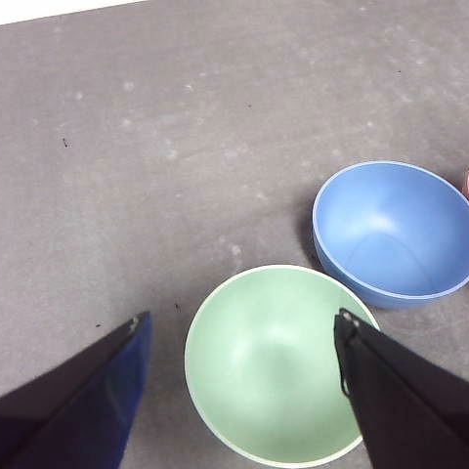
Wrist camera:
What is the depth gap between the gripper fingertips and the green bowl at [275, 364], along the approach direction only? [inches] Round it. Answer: approximately 8 in
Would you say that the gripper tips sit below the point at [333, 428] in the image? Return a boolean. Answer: false
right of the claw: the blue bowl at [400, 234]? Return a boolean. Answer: true
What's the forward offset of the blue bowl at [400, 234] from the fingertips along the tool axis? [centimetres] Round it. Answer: approximately 32 cm
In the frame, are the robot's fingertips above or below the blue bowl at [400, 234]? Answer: below
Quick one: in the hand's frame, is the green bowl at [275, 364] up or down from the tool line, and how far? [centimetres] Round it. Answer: down 17 cm
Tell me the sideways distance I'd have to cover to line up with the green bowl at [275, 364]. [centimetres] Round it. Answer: right 3 cm
